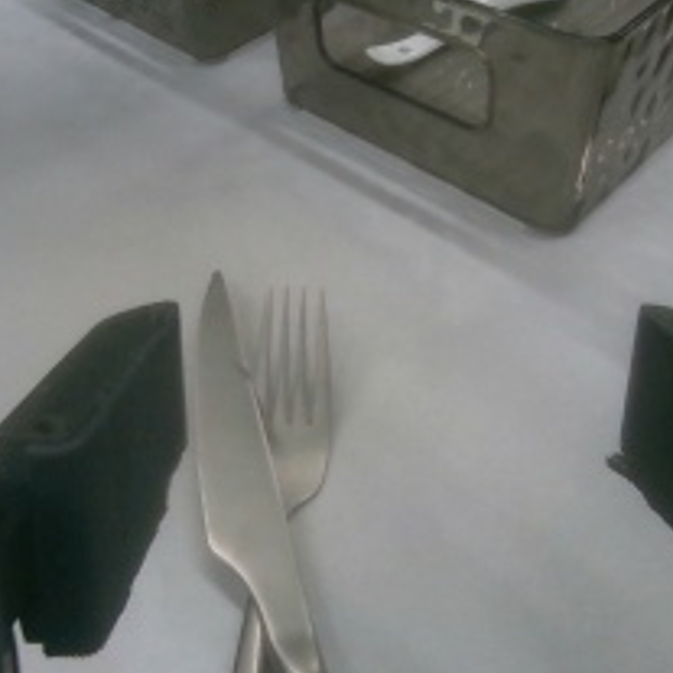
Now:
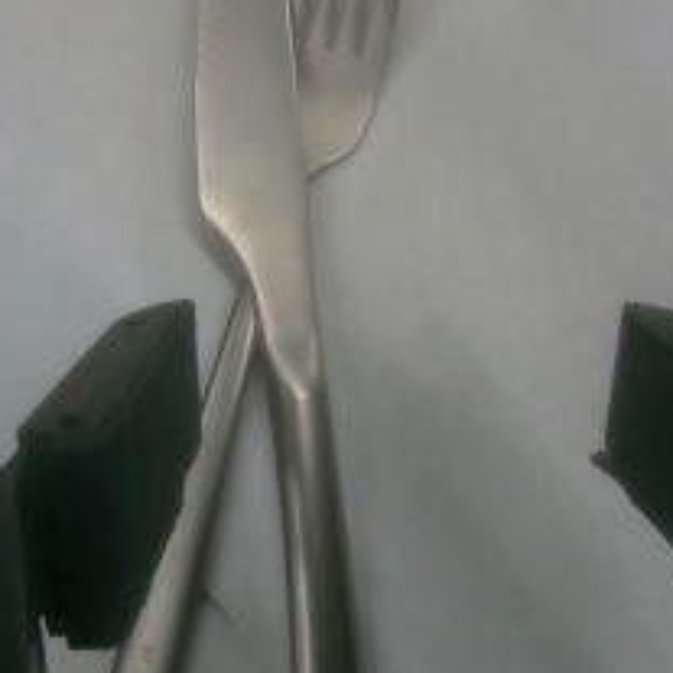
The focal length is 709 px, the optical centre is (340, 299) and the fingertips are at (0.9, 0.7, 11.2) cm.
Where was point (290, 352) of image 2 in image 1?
[291, 647]
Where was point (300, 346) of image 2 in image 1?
[299, 642]
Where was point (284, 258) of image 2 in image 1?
[277, 572]
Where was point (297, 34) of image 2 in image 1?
[264, 418]
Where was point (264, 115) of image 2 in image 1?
[249, 474]
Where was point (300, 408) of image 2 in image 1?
out of view
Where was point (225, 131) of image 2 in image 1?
[223, 491]
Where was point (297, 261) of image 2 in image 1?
[288, 575]
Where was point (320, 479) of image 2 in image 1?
out of view
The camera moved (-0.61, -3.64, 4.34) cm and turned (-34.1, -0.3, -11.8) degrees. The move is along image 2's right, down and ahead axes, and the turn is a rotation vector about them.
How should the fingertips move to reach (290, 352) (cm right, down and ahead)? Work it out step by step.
In image 1: (291, 647)
Lens distortion: small
Corrected for the turn = (291, 647) rotated by (34.1, 0.3, 11.8) degrees = (277, 187)
Shift in y = 187 - 352 = -165 px
Pixels from centre = 187 - 299 = -112 px
Depth = (focal length * move down - pixels from centre * move ahead) / shift = (709 * (-3.64) - (-112) * 4.34) / (-165) = (-2580.76 - (-486.08)) / (-165) = -2094.68 / (-165) = 12.7 cm
Right of the camera = (x - centre x) * depth / focal length = (290 - 340) * 12.7 / 709 = -0.9 cm
Down from the camera = (y - centre y) * depth / focal length = (352 - 299) * 12.7 / 709 = 0.9 cm
From the fingertips = (right, down, depth) - fingertips = (-0.9, 0.9, 12.7) - (0.9, 0.7, 11.2) = (-1.8, 0.2, 1.5) cm
Would the fingertips close on that exact spot? maybe
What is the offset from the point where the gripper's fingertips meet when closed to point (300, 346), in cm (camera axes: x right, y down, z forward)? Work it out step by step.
In image 1: (299, 642)
Lens distortion: small
Corrected for the turn = (299, 642) rotated by (34.1, 0.3, 11.8) degrees = (285, 185)
Shift in y = 185 - 346 = -161 px
Pixels from centre = 185 - 299 = -114 px
Depth = (focal length * move down - pixels from centre * move ahead) / shift = (709 * (-3.64) - (-114) * 4.34) / (-161) = (-2580.76 - (-494.76)) / (-161) = -2086 / (-161) = 13.0 cm
Right of the camera = (x - centre x) * depth / focal length = (300 - 340) * 13.0 / 709 = -0.7 cm
Down from the camera = (y - centre y) * depth / focal length = (346 - 299) * 13.0 / 709 = 0.9 cm
From the fingertips = (right, down, depth) - fingertips = (-0.7, 0.9, 13.0) - (0.9, 0.7, 11.2) = (-1.6, 0.2, 1.8) cm
Would the fingertips close on that exact spot? no
